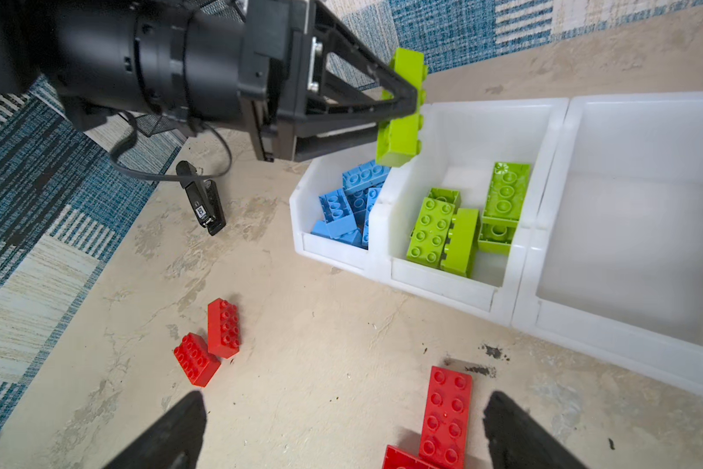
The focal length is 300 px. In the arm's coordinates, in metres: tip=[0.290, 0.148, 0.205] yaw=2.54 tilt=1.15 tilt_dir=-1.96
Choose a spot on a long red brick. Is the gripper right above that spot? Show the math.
Long red brick: at (448, 414)
Spot straight below the gripper: (439, 450)
Gap right in the picture ~ 0.011 m
Gap up in the picture ~ 0.022 m
Picture right, in the arm's axes = (cos(yaw), sin(yaw)) = (cos(2.54), sin(2.54)) = (-0.824, 0.566)
Picture up, in the arm's axes = (-sin(yaw), cos(yaw)) = (-0.566, -0.824)
Move = gap right * picture right + gap up * picture up = 0.011 * (-0.824, 0.566) + 0.022 * (-0.566, -0.824) = (-0.022, -0.012) m
Goal = tip + move = (0.290, 0.148) + (-0.022, -0.012) = (0.268, 0.136) m
Length of the move = sqrt((-0.022)**2 + (-0.012)**2) = 0.025 m
Lined up (within 0.02 m)? 0.025 >= 0.02, so no
